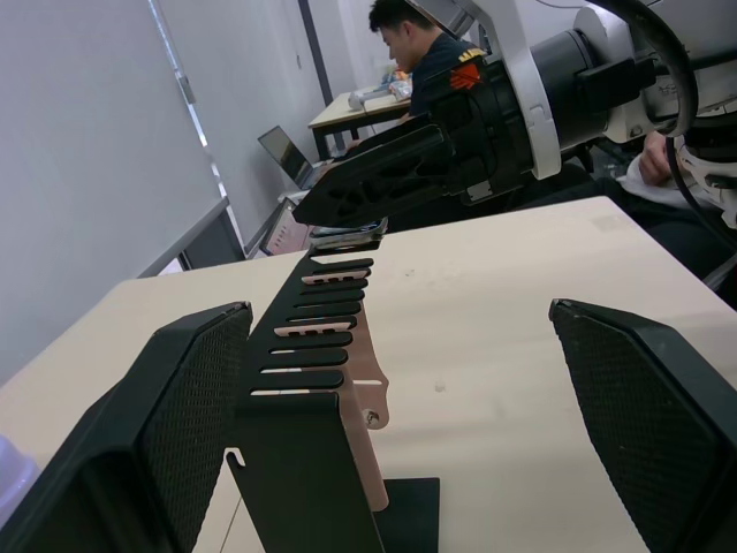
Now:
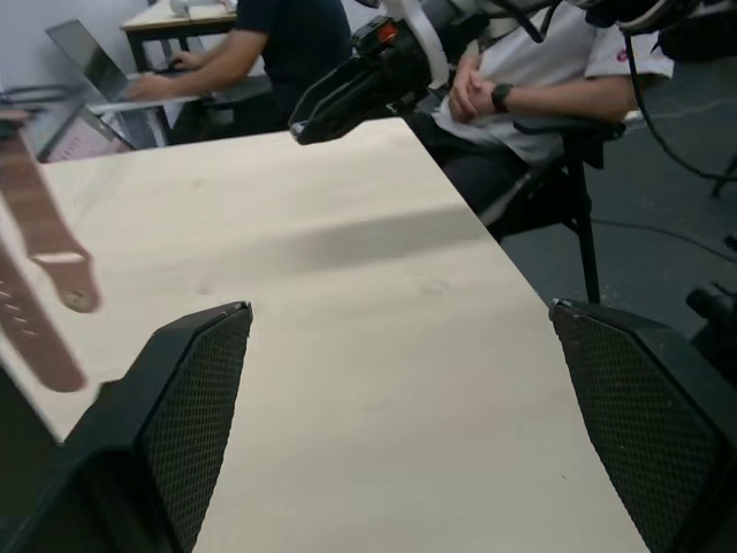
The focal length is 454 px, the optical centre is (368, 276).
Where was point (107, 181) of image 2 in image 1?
hidden
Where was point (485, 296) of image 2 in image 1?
out of view
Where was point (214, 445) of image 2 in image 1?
on the gripper
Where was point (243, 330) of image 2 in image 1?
on the gripper
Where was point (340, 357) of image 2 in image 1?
[604, 476]
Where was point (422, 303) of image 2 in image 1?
hidden
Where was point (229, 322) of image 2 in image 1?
on the gripper
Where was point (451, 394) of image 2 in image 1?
out of view
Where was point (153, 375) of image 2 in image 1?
on the gripper
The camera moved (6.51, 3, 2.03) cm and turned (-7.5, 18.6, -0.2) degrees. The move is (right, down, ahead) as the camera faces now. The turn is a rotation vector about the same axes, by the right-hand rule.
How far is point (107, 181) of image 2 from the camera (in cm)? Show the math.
Same point in image 1: hidden, so can't triangulate
Depth by eye ~ 57.0 cm
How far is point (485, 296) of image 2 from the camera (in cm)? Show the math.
Same point in image 1: out of view, so can't triangulate
Depth by eye ~ 33.5 cm
